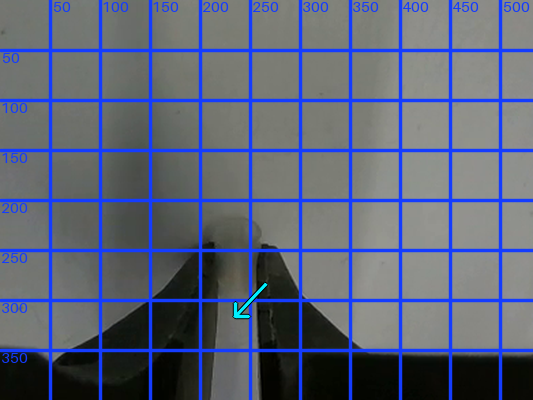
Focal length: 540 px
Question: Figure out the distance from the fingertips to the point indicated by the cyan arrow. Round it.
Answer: 3 cm

